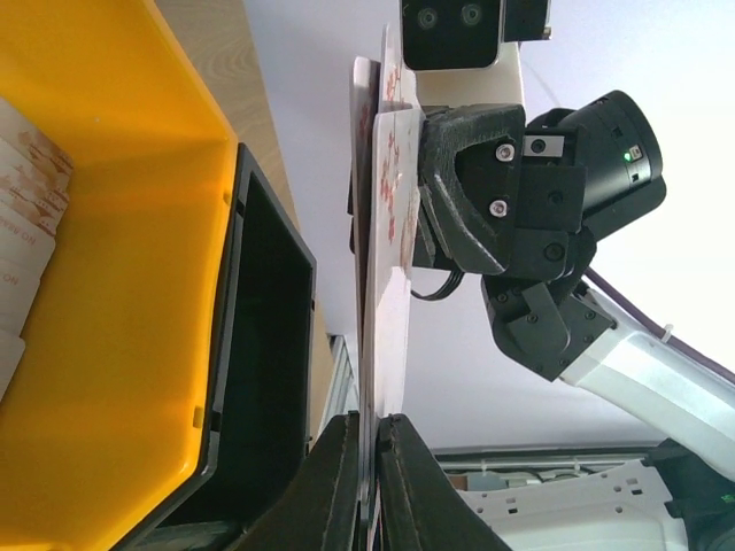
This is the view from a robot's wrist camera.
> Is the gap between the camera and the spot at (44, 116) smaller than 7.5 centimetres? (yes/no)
No.
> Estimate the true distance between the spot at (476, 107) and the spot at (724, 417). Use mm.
~293 millimetres
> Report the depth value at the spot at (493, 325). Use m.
It's 0.284 metres away.
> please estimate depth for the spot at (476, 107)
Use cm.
About 16.1 centimetres.
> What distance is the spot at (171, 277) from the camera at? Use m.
Maybe 0.167 metres.
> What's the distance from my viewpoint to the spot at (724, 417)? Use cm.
Around 30.3 centimetres.
